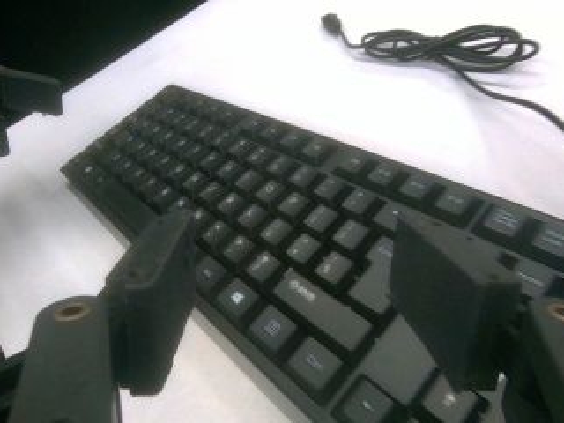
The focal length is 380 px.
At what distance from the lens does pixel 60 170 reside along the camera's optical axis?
0.31 metres

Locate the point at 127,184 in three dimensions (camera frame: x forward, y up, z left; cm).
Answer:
(26.8, 2.0, 11.1)

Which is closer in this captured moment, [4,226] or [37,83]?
[37,83]

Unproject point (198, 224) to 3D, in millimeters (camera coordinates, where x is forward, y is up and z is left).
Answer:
(218, -8, 48)

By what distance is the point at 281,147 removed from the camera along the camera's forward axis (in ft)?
0.81

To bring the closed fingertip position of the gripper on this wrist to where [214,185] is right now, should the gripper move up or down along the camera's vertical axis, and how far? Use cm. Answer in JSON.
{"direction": "up", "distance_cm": 2.2}

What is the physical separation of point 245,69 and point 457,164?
23.1 centimetres

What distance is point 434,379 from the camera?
0.453ft

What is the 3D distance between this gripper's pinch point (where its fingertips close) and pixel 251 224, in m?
0.10

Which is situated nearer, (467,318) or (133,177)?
(467,318)

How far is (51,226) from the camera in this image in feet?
0.93

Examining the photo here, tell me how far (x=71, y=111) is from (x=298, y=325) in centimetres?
38.4

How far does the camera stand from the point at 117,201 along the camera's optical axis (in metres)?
0.26

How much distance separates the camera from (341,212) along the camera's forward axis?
7.89 inches

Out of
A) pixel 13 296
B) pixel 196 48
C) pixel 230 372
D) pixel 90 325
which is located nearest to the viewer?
pixel 90 325

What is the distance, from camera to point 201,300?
0.617ft

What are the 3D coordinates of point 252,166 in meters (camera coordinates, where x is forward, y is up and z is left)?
(0.241, 0.028, 0.019)

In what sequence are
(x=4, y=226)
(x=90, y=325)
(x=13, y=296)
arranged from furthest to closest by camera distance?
1. (x=4, y=226)
2. (x=13, y=296)
3. (x=90, y=325)

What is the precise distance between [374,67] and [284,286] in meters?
0.22

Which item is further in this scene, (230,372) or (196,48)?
(196,48)

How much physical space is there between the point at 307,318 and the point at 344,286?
2.2 cm

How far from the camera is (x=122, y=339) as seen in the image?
0.06 metres

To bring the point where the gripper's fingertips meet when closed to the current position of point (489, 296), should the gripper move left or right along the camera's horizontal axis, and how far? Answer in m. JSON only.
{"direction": "right", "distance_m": 0.034}

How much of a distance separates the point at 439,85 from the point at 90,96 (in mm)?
371

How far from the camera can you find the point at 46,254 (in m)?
0.26

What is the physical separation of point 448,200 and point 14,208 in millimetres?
333

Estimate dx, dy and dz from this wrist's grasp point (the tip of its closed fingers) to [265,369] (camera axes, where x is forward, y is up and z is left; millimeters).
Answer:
(46, -59, 9)
